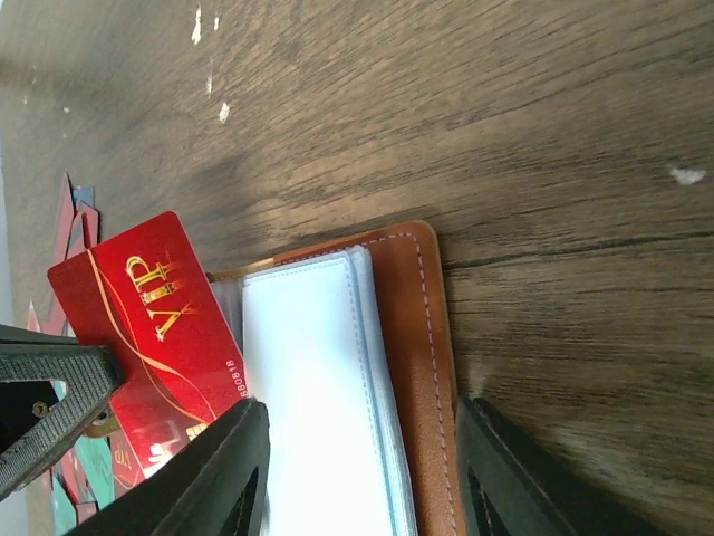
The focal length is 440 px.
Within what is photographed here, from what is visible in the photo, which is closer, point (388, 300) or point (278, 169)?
point (388, 300)

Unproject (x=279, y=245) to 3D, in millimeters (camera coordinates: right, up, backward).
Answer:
(-26, 8, -148)

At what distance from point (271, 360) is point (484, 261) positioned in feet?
0.241

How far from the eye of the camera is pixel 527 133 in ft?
0.282

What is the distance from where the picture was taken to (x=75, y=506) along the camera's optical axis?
0.384 meters

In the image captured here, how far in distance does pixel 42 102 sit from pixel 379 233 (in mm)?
452

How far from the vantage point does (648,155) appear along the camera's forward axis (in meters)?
0.072

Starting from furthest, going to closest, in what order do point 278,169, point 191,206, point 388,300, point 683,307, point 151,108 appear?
point 151,108 > point 191,206 > point 278,169 > point 388,300 > point 683,307

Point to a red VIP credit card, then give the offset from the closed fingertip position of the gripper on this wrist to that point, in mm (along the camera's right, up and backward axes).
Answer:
(145, 324), offset (-73, 15, -53)

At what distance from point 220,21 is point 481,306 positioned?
0.495ft

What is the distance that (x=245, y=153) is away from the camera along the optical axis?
0.525 ft

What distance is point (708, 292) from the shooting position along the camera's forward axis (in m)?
0.067

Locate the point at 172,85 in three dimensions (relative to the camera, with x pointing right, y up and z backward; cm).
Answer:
(-8.6, 8.6, -20.3)

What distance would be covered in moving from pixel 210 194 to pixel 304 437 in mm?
107

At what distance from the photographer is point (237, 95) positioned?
0.533 feet

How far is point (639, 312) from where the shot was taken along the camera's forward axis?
0.074m

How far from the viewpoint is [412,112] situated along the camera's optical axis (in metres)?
0.106

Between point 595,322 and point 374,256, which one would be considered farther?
point 374,256
